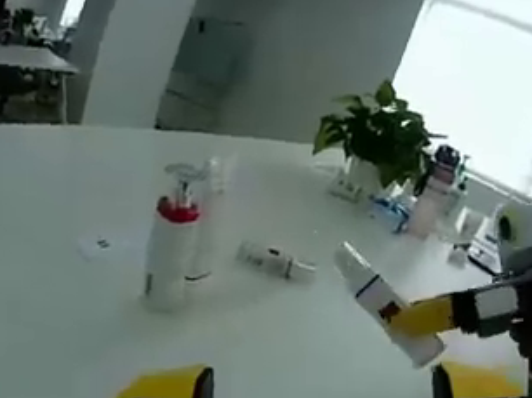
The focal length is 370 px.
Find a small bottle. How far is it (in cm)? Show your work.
Position in the image: (259, 256)
Edges: (241, 248), (312, 277)
Span in pixels = √((312 − 241)² + (277 − 248)²) = 77 px
Physical span ≈ 11.9 cm
Depth = focal length × physical span / span in pixels = 370 × 11.9 / 77 = 57.2 cm
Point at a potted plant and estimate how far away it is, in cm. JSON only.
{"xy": [383, 138], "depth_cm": 105.1}
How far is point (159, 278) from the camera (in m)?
0.359
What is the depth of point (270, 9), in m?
2.914
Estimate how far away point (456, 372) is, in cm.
9.9
